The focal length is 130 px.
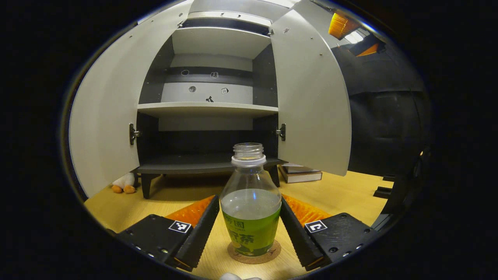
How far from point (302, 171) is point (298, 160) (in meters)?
0.215

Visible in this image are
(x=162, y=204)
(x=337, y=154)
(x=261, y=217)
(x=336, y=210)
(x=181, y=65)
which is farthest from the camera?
(x=181, y=65)

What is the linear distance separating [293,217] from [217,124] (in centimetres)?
55.2

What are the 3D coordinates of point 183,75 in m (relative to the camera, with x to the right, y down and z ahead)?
(-0.334, -0.386, 0.487)

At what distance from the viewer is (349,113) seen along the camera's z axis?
18.7 centimetres

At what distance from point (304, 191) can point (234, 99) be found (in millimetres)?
585

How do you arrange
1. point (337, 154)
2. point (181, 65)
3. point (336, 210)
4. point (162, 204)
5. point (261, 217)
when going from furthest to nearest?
point (181, 65)
point (162, 204)
point (336, 210)
point (337, 154)
point (261, 217)

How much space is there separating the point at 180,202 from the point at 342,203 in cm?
54.3

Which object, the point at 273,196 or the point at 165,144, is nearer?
the point at 273,196

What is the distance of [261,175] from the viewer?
0.116 m

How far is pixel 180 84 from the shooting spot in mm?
490

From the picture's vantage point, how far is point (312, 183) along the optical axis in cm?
46.2

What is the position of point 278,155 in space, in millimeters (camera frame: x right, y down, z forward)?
(103, 54, 428)

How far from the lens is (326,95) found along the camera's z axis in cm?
23.1

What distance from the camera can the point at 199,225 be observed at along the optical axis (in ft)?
0.253

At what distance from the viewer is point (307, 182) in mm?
476

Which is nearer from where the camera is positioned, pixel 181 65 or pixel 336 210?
pixel 336 210

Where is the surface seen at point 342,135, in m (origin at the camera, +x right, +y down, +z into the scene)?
(0.195, -0.014, 0.207)

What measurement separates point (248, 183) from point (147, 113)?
0.402 m

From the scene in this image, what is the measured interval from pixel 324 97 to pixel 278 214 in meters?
0.284

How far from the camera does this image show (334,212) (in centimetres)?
24.7

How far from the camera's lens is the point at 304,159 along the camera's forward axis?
0.311m

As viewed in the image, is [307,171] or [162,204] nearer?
[162,204]
